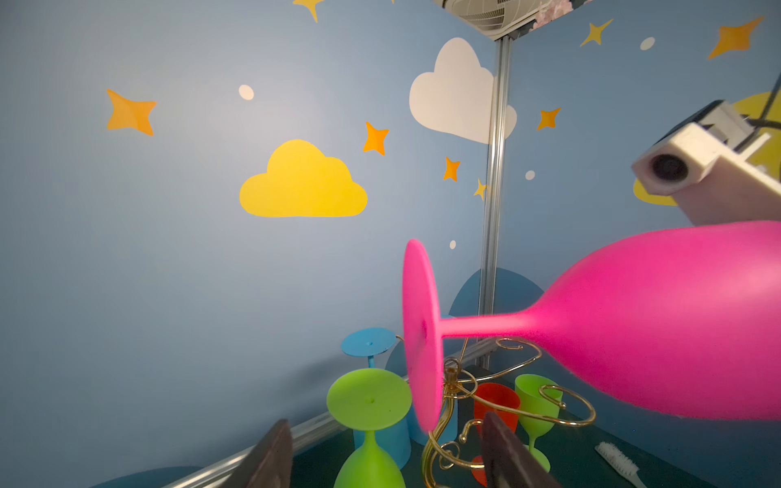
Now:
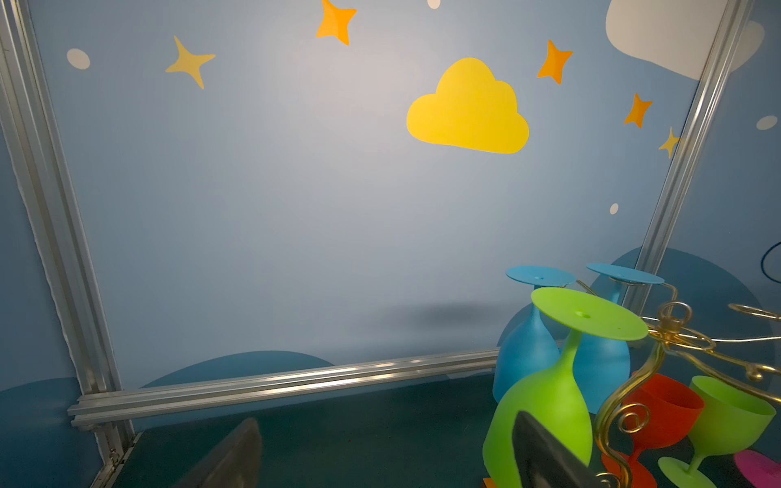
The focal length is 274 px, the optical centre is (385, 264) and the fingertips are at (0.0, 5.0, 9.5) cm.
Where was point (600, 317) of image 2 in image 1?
[380, 400]
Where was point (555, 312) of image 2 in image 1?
[339, 410]
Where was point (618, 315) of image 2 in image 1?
[396, 393]
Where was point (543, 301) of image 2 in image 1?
[335, 396]
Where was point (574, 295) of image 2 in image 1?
[367, 377]
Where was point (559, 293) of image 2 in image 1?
[354, 379]
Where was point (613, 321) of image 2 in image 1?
[389, 402]
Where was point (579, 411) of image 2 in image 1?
[389, 475]
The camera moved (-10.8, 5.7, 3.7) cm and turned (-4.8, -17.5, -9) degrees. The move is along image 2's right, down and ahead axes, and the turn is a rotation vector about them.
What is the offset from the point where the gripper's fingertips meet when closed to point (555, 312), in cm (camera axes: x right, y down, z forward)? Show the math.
Match in image 1: (339, 410)
Lens distortion: small
With the camera's turn undone = (339, 410) rotated by (4.8, 17.5, 9) degrees = (404, 378)
Parallax in x = 404 - 555 = -151 px
Pixels from centre = 404 - 385 = 19 px
Depth = (focal length · move right - pixels from centre · move ahead) / parallax = (274 · (-10.8) - 19 · 3.7) / (-151) = (-2959.2 - 70.3) / (-151) = -3029.5 / (-151) = 20.1 cm
Right of the camera ≈ 12.4 cm
Down from the camera ≈ 3.2 cm
Offset = (right, down, depth) - fingertips = (12.4, 3.2, 20.1) - (0.0, 5.0, 9.5) = (12.4, -1.8, 10.6) cm
Between the fingers? no
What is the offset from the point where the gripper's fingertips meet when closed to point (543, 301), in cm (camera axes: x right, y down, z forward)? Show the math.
Match in image 1: (335, 396)
Lens distortion: small
With the camera's turn undone = (335, 396) rotated by (4.8, 17.5, 9) degrees = (402, 364)
Parallax in x = 402 - 543 = -141 px
Pixels from centre = 402 - 385 = 17 px
Depth = (focal length · move right - pixels from centre · move ahead) / parallax = (274 · (-10.8) - 17 · 3.7) / (-141) = (-2959.2 - 62.9) / (-141) = -3022.1 / (-141) = 21.4 cm
Right of the camera ≈ 12.3 cm
Down from the camera ≈ 2.6 cm
Offset = (right, down, depth) - fingertips = (12.3, 2.6, 21.4) - (0.0, 5.0, 9.5) = (12.3, -2.4, 11.9) cm
Between the fingers? no
